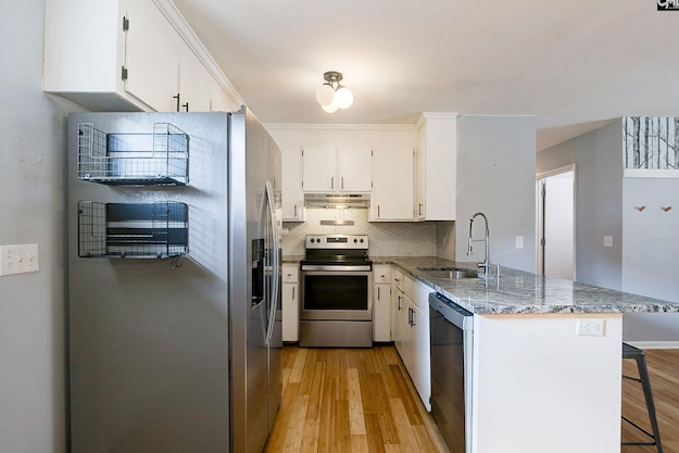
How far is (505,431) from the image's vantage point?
1.47 meters

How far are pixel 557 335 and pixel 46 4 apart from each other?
2.59m

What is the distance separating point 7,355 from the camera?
48.8 inches

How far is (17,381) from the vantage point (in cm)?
127

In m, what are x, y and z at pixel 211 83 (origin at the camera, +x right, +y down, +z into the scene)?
(-0.92, -1.03, 2.39)

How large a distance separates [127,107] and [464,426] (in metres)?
2.18

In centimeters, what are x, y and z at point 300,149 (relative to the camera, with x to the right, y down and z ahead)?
(-43, -85, 369)

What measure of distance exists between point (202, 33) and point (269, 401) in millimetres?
2222

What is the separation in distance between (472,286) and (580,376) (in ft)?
2.06

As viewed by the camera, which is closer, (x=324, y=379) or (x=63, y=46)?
(x=63, y=46)

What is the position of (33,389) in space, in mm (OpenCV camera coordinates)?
(-1215, 647, 1336)

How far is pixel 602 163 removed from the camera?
370 cm

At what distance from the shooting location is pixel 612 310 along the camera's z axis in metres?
1.42

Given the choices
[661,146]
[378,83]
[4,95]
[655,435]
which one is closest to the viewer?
[4,95]

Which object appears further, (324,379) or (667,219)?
(667,219)

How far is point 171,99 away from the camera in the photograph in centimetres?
182

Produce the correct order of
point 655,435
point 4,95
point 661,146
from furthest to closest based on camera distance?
point 661,146 → point 655,435 → point 4,95

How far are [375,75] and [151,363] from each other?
2.29 m

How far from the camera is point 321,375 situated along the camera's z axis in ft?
9.43

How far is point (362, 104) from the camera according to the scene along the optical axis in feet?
10.1

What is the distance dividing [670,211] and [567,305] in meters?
3.25

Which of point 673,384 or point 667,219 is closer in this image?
point 673,384

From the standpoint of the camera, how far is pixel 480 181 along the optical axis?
11.1ft
